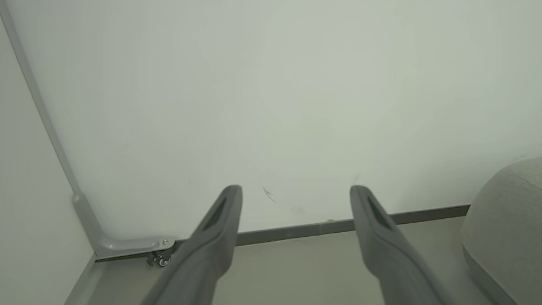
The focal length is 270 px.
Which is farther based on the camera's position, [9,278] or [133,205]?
[133,205]

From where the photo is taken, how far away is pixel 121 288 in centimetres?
75.8

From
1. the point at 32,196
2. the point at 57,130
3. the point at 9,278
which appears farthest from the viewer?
the point at 57,130

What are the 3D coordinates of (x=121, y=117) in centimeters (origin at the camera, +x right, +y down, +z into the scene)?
(-37.3, -8.7, 72.3)

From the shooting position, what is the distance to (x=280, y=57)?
0.69 m

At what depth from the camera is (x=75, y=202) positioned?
2.423ft

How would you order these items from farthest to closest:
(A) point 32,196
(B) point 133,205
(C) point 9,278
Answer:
(B) point 133,205
(A) point 32,196
(C) point 9,278

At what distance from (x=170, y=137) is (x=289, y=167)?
1.088 ft

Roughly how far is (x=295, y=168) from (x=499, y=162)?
2.327ft

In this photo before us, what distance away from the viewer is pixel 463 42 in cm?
68.4

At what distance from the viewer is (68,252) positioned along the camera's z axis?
681 millimetres

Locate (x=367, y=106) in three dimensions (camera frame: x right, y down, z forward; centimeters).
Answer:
(27.0, -12.9, 74.4)

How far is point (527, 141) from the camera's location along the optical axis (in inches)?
32.04

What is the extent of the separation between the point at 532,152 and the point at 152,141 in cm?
121.5

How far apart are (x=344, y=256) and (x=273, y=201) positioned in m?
0.28

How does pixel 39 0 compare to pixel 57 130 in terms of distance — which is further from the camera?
pixel 57 130

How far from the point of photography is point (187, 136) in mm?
750

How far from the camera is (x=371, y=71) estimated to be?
709mm

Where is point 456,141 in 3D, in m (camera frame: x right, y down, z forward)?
(0.587, -0.036, 0.799)

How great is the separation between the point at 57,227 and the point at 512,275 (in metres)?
1.03

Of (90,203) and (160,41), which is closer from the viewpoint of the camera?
(160,41)

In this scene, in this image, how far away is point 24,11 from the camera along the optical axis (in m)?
0.63

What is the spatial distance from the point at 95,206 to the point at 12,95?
1.111ft
